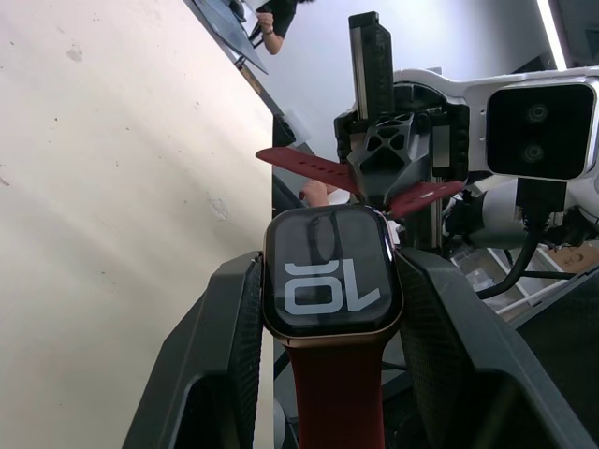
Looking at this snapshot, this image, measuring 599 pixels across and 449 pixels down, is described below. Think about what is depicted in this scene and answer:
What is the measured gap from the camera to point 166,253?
0.701 ft

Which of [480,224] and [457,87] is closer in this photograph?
[457,87]

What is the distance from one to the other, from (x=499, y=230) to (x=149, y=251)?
293 mm

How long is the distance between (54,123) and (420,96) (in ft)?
0.644

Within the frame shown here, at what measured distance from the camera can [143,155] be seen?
0.251 metres

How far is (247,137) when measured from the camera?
0.447 m

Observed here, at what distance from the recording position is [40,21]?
0.777 ft

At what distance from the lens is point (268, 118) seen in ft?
1.867

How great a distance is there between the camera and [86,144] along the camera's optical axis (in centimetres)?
21.0

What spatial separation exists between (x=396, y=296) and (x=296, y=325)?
0.079ft

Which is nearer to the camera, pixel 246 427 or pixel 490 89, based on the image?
pixel 246 427

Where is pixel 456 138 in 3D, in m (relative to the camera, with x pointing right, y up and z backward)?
(0.077, 0.042, -0.180)

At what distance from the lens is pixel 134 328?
0.167m

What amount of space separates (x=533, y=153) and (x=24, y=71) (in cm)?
26.4

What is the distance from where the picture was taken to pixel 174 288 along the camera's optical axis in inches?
8.01

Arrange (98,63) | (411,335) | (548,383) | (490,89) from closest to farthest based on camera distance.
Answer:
(548,383) → (411,335) → (490,89) → (98,63)

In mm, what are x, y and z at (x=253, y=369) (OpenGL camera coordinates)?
(-9, -30, -76)

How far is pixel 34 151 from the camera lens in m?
0.177

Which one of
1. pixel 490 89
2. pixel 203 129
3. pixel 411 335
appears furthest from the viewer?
pixel 203 129

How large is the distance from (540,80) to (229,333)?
0.556ft

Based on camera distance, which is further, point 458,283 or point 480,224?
point 480,224

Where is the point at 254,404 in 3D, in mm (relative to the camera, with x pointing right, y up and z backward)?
(-9, -37, -76)

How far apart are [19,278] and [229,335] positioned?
12.0 centimetres
